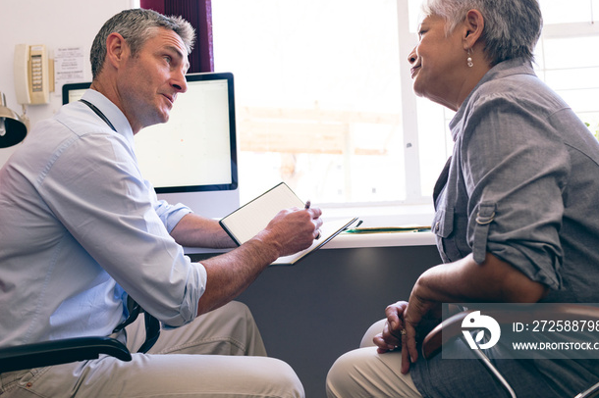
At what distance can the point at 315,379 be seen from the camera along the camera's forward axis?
2.12 meters

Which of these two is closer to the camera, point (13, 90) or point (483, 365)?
point (483, 365)

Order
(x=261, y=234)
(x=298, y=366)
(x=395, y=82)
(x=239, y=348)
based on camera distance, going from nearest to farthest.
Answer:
(x=261, y=234)
(x=239, y=348)
(x=298, y=366)
(x=395, y=82)

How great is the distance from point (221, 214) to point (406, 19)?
140 cm

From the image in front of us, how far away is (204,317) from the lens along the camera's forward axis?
4.81 ft

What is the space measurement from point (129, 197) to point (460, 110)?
687 millimetres

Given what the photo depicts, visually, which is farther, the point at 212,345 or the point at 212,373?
the point at 212,345

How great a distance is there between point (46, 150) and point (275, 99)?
1.84 m

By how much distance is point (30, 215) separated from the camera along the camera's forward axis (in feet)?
3.22

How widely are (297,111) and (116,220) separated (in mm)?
1912

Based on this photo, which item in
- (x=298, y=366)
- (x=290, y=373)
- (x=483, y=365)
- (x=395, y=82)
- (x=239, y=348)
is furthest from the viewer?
(x=395, y=82)

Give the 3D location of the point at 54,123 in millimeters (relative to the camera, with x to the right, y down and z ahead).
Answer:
(-492, -153, 1048)

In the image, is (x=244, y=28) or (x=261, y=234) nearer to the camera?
(x=261, y=234)

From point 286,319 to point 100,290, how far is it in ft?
3.76

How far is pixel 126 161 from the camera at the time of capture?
1.02 meters

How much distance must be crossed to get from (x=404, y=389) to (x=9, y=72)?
7.13ft

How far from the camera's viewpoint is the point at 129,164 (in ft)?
3.36

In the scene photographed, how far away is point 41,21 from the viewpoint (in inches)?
90.8

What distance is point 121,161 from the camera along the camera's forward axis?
3.30 feet

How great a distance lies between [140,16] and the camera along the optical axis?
1357mm

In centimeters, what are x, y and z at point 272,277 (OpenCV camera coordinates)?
(-11, 32, 213)

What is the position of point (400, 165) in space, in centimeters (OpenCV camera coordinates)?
(51, -17, 268)

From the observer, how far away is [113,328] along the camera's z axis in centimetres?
116
